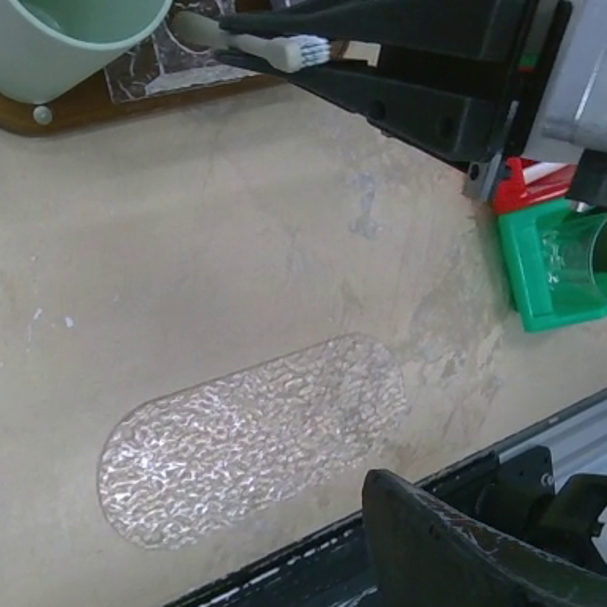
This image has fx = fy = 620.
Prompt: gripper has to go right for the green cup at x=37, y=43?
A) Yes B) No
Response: B

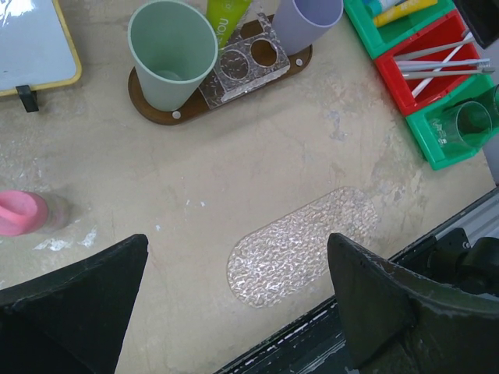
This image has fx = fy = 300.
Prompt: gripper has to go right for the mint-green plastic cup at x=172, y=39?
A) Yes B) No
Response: B

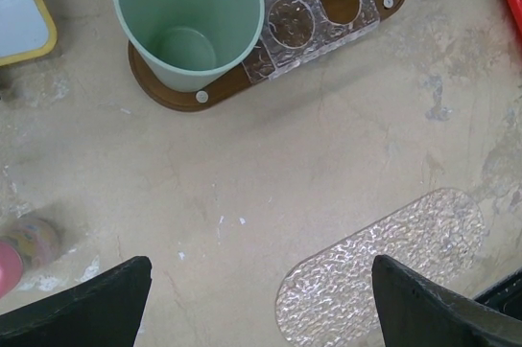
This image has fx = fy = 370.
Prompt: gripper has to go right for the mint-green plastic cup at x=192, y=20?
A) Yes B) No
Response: B

